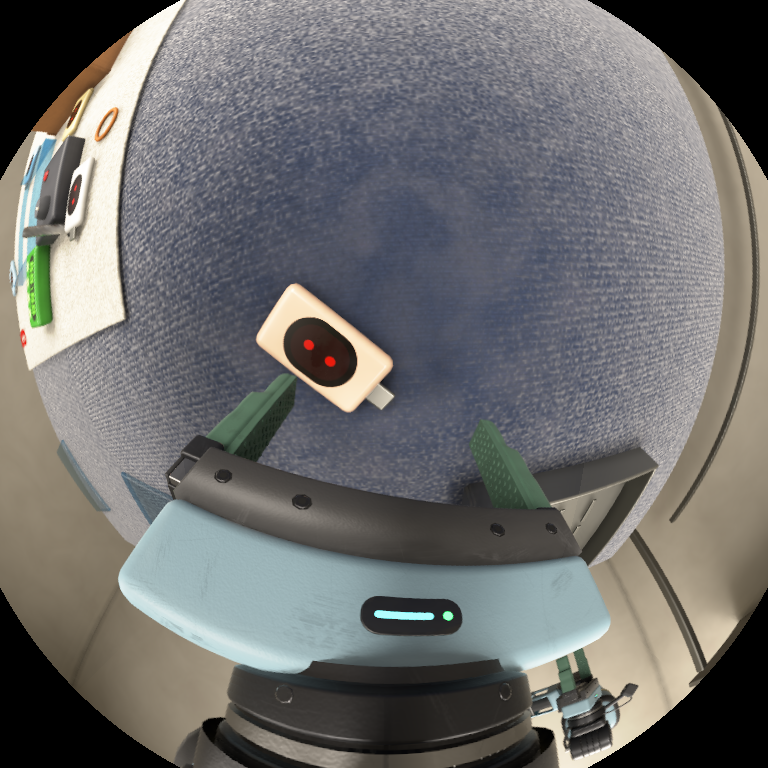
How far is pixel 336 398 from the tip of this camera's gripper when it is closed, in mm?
50

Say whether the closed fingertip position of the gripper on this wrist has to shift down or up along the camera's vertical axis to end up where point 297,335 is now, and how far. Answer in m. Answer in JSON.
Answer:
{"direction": "up", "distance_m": 0.050}

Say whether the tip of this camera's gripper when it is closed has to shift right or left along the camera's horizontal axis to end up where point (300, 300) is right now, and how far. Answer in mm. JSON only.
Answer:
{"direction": "left", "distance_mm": 56}

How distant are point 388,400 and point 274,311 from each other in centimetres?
10.2

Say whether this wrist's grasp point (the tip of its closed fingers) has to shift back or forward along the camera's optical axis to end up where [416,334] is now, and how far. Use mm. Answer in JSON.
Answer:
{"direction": "forward", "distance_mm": 28}

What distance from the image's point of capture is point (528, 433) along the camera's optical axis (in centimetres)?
21.1

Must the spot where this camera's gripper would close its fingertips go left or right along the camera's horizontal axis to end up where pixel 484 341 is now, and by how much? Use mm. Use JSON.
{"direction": "right", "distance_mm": 71}

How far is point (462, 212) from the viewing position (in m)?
0.145

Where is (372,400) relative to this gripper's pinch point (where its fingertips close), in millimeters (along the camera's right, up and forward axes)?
(-11, 5, 37)

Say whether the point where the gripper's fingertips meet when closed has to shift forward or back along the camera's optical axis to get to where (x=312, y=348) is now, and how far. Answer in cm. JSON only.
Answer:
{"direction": "forward", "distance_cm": 1.9}

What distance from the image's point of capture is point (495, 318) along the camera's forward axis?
17.3 cm

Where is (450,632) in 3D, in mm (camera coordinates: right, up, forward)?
(12, -44, 30)

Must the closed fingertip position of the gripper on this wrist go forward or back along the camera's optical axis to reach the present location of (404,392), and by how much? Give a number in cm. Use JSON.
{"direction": "forward", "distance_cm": 4.5}

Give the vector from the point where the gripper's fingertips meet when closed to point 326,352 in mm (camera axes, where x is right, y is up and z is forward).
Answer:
(-41, 38, 20)

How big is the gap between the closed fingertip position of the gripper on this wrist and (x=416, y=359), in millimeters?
54

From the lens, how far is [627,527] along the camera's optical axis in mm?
308

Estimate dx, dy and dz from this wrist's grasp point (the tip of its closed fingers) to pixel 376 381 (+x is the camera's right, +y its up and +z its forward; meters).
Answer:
(-0.008, 0.019, 0.028)

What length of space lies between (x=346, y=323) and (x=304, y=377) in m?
0.049

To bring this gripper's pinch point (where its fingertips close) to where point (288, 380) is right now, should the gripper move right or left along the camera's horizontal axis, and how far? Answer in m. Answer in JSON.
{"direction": "left", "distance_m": 0.054}

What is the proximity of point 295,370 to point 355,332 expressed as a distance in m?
0.051
